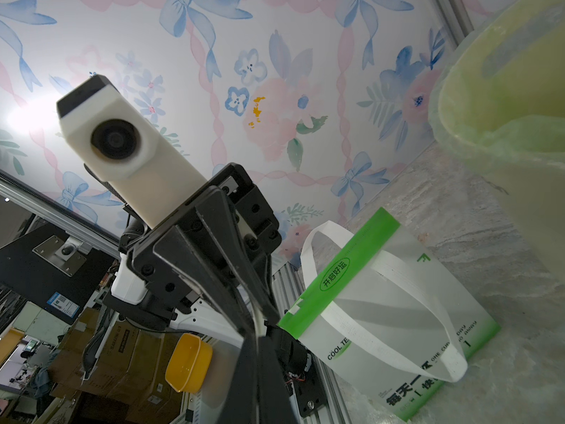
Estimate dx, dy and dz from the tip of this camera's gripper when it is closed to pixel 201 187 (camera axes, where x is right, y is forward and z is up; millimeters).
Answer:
(-50, 67, 67)

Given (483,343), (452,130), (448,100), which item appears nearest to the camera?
(452,130)

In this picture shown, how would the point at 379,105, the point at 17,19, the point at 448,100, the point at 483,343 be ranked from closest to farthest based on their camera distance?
the point at 448,100 → the point at 483,343 → the point at 17,19 → the point at 379,105

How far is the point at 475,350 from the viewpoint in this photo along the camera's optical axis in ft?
1.238

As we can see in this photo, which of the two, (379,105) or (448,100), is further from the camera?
(379,105)

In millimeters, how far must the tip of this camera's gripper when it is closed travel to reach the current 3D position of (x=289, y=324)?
241

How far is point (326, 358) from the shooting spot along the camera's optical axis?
0.331m

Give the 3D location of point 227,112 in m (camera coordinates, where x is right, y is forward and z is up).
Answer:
(-0.142, 0.586, 0.233)

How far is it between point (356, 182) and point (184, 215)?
68.7 centimetres

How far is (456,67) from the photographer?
0.314 metres

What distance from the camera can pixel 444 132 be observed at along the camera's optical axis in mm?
267

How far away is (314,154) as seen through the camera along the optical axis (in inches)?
27.10

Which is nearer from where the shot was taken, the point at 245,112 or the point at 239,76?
the point at 239,76

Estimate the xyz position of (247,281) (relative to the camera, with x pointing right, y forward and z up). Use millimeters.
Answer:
(-17, 111, -30)

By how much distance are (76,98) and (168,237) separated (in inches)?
2.92

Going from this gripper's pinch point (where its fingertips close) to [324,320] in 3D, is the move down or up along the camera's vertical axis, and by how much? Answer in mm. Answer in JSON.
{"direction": "down", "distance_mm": 83}

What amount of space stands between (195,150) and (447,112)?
1.744 feet

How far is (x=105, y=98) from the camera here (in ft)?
0.337

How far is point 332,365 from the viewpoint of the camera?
0.334 m

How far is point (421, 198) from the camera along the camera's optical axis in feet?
2.019

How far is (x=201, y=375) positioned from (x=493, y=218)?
0.903 m

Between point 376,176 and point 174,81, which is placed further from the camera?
point 376,176

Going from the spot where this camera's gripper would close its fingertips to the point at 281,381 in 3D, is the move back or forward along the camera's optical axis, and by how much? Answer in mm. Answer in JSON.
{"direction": "back", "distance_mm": 27}

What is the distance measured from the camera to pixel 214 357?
0.838 meters

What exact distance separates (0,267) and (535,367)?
1000 mm

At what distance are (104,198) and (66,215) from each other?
0.120 m

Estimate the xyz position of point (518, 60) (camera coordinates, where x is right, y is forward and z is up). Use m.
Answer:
(0.292, 0.319, 0.176)
